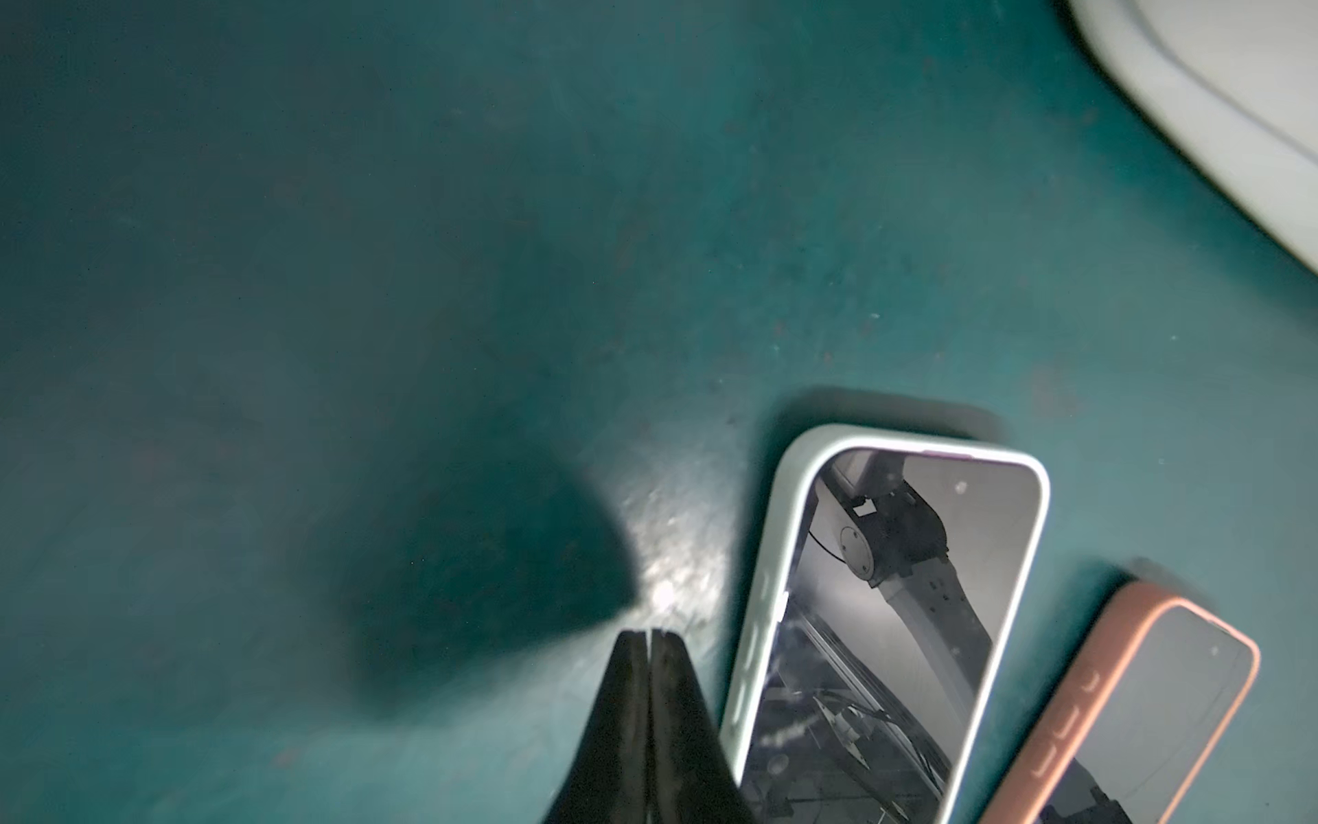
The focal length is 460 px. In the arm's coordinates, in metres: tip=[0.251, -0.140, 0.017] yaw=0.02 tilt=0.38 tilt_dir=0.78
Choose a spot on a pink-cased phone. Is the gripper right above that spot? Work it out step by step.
Pink-cased phone: at (1141, 602)
Where the gripper would land: (653, 661)
Offset right in the image: about 0.155 m
Offset up in the image: about -0.018 m, ignoring height (the point only appears above the landing spot because of the viewpoint)
Image right, in the arm's axes = (cos(yaw), sin(yaw)) = (cos(0.02), sin(0.02)) = (1.000, 0.020)
Image up, in the arm's axes = (-sin(yaw), cos(yaw)) = (-0.020, 1.000)
Move = offset right * image right + offset up * image up = 0.155 * (1.000, 0.020) + (-0.018) * (-0.020, 1.000) = (0.155, -0.015) m
New position = tip + move = (0.251, -0.140) + (0.155, -0.015) = (0.406, -0.155) m
Distance to move = sqrt(0.155^2 + (-0.015)^2) = 0.156 m
Lined up (within 0.02 m)? 0.156 >= 0.02, so no
